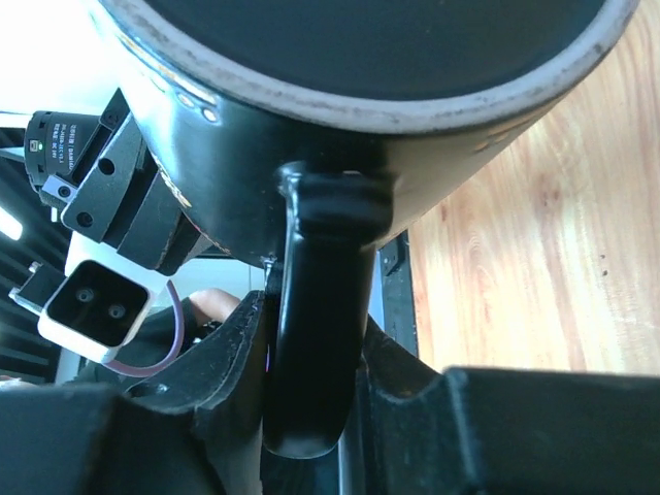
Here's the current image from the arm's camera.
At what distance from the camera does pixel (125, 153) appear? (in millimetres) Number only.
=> 195
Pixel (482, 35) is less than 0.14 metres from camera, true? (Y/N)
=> Y
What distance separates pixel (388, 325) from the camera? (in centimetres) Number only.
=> 61.2
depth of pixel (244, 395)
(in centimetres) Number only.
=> 8.3
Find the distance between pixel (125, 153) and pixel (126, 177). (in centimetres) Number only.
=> 1.2
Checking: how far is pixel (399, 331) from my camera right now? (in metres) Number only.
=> 0.571
